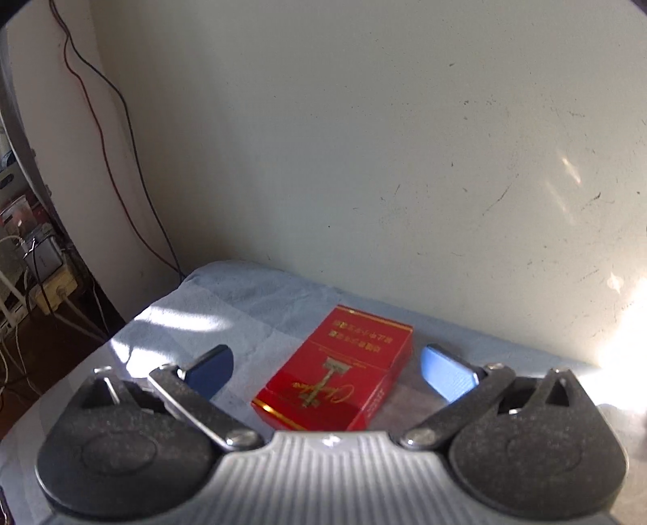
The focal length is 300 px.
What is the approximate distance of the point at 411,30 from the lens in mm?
92

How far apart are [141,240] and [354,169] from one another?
0.386 meters

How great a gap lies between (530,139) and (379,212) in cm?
9.4

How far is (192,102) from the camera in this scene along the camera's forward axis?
0.201m

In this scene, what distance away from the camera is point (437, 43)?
0.091 meters

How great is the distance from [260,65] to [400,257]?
5.87 inches

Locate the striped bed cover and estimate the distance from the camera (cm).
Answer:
[251, 306], 23.5 cm

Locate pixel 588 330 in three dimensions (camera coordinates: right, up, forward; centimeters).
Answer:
(14.2, -2.8, 11.9)

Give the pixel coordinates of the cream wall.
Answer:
(364,141)

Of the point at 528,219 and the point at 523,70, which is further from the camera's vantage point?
the point at 528,219

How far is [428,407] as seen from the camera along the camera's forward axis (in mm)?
138

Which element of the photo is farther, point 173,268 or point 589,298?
point 173,268

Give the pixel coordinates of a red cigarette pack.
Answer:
(344, 383)

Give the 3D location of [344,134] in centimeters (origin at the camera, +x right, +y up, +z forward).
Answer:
(0.7, 7.9, 14.9)

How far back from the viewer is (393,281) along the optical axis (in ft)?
0.639

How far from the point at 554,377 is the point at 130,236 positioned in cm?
49.8

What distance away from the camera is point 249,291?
25.1 centimetres

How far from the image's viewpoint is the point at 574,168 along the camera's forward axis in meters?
0.087

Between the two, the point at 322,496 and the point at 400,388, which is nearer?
the point at 322,496

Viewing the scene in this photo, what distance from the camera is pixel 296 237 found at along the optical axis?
23.1cm
